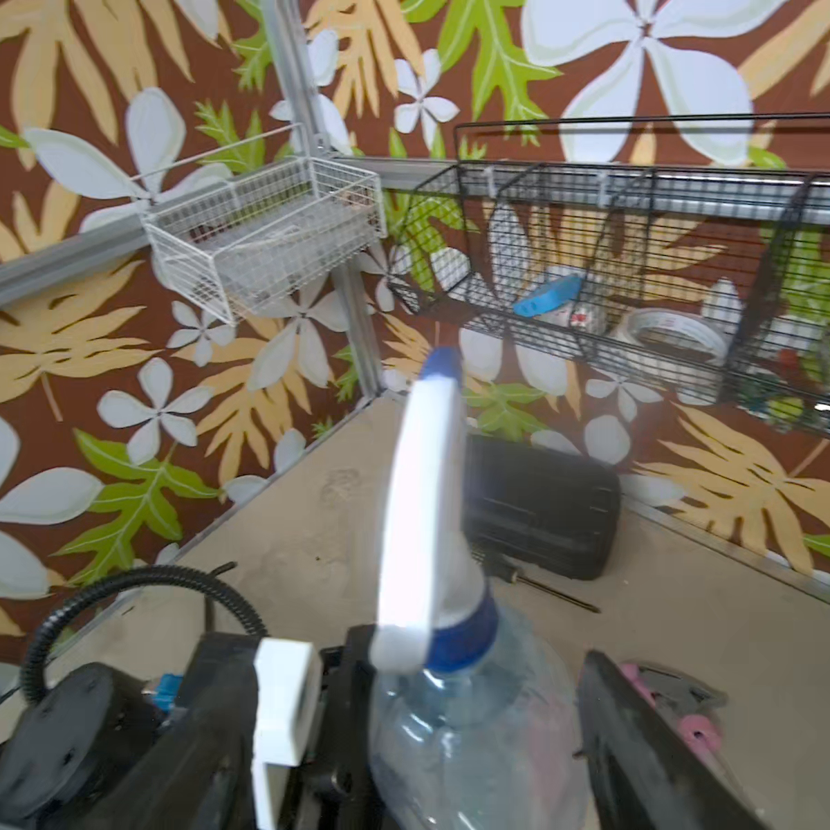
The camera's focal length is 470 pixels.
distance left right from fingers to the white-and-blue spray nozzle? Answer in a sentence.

With respect to the gripper tips, the lateral displacement of the white-and-blue spray nozzle is 0.4 cm right.

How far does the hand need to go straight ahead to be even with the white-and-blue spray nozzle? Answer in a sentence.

For the fingertips to be even with the white-and-blue spray nozzle, the arm must advance 2.5 cm.

